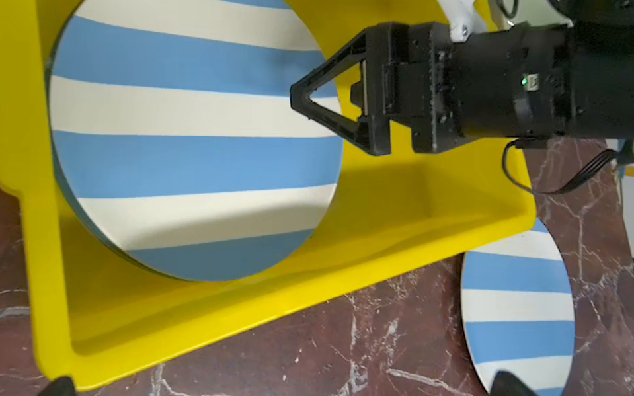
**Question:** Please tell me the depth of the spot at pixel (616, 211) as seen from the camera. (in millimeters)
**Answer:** 703

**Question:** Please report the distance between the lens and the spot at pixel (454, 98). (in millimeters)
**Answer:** 249

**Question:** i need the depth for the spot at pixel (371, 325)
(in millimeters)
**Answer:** 399

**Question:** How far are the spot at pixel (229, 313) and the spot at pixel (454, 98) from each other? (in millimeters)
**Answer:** 160

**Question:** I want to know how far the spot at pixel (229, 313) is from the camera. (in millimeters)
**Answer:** 216

